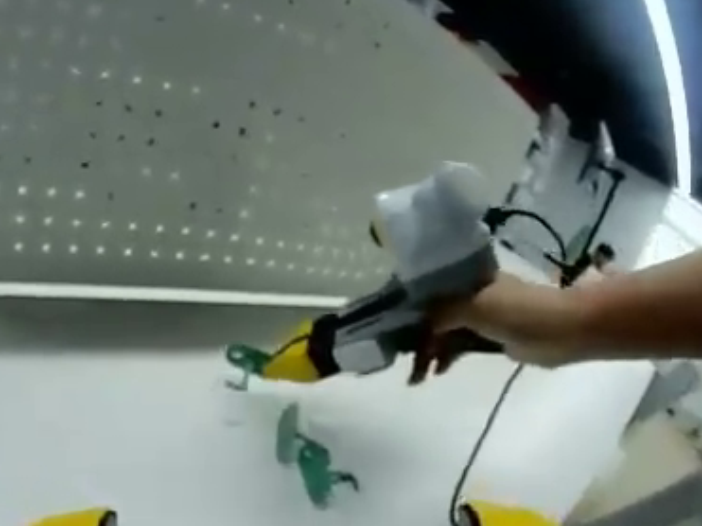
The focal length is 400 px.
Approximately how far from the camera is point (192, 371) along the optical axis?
29.5 cm

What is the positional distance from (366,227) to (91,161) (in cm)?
31.1

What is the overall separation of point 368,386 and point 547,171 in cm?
505.4

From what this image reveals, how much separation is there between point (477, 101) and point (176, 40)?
372mm

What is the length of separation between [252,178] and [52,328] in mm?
225

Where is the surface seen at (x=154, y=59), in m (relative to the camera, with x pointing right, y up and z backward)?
(-0.144, 0.167, -0.261)

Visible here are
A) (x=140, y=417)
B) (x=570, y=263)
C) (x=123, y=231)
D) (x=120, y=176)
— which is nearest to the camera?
(x=140, y=417)

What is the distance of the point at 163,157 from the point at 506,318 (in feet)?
0.95

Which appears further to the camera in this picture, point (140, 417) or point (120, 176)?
point (120, 176)

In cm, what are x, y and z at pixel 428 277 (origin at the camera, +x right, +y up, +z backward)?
(4.7, -0.8, -24.2)

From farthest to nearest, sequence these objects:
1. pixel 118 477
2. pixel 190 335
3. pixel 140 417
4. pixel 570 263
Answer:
pixel 570 263, pixel 190 335, pixel 140 417, pixel 118 477

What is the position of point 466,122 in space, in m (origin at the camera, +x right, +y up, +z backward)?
(0.154, 0.186, -0.492)

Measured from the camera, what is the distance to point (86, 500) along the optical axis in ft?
0.51

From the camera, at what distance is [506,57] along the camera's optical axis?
3.66 meters

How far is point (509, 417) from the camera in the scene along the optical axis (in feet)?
1.47

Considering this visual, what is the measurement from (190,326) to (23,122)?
0.24 meters

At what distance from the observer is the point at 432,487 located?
0.943 ft

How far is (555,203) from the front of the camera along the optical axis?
15.224ft

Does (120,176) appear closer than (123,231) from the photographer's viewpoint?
Yes

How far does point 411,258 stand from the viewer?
0.24 meters

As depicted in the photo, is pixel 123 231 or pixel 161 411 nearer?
pixel 161 411

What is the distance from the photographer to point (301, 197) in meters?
0.41

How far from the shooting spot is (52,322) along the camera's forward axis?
0.871 ft
